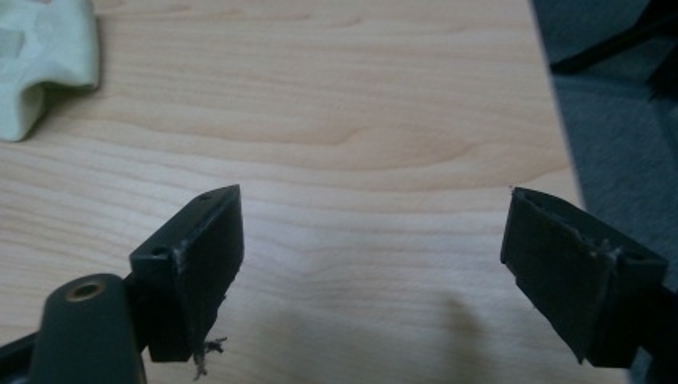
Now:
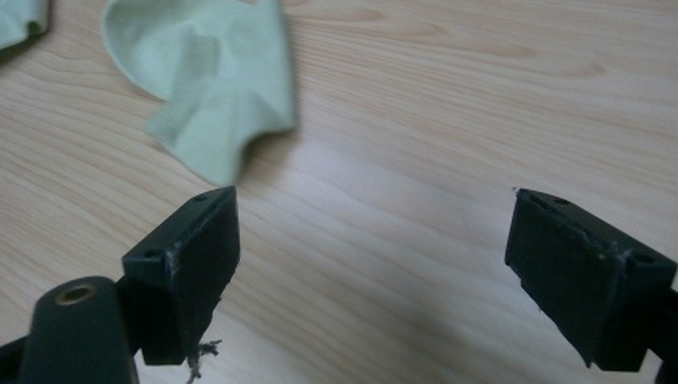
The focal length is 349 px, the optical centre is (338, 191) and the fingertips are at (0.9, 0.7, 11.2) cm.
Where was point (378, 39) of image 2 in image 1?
[185, 22]
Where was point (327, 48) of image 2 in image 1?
[139, 32]
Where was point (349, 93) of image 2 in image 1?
[157, 60]
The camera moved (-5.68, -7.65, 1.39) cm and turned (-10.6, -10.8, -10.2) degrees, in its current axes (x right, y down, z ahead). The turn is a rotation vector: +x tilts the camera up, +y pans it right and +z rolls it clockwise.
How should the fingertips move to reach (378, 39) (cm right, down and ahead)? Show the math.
In image 1: (185, 22)
Lens distortion: small
Corrected for the turn = (185, 22) rotated by (10.6, 10.8, 10.2) degrees = (284, -75)
Disparity in y = -75 − 39 = -114 px
Pixels from centre = -75 − 191 = -266 px
Depth = (focal length × move down − pixels from centre × move ahead) ÷ disparity = (349 × (-7.65) − (-266) × 1.39) ÷ (-114) = (-2669.85 − (-369.74)) ÷ (-114) = -2300.11 ÷ (-114) = 20.2 cm
Right of the camera = (x − centre x) × depth ÷ focal length = (378 − 338) × 20.2 ÷ 349 = 2.3 cm
Down from the camera = (y − centre y) × depth ÷ focal length = (39 − 191) × 20.2 ÷ 349 = -8.8 cm
From the fingertips = (right, down, depth) − fingertips = (2.3, -8.8, 20.2) − (0.9, 0.7, 11.2) = (1.4, -9.5, 9.0) cm
Between the fingers? no
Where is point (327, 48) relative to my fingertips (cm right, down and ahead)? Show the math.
In image 1: (139, 32)
Lens distortion: small
Corrected for the turn = (139, 32) rotated by (10.6, 10.8, 10.2) degrees = (238, -66)
Disparity in y = -66 − 48 = -114 px
Pixels from centre = -66 − 191 = -257 px
Depth = (focal length × move down − pixels from centre × move ahead) ÷ disparity = (349 × (-7.65) − (-257) × 1.39) ÷ (-114) = (-2669.85 − (-357.23)) ÷ (-114) = -2312.62 ÷ (-114) = 20.3 cm
Right of the camera = (x − centre x) × depth ÷ focal length = (327 − 338) × 20.3 ÷ 349 = -0.6 cm
Down from the camera = (y − centre y) × depth ÷ focal length = (48 − 191) × 20.3 ÷ 349 = -8.3 cm
From the fingertips = (right, down, depth) − fingertips = (-0.6, -8.3, 20.3) − (0.9, 0.7, 11.2) = (-1.5, -9.0, 9.1) cm
Between the fingers? no
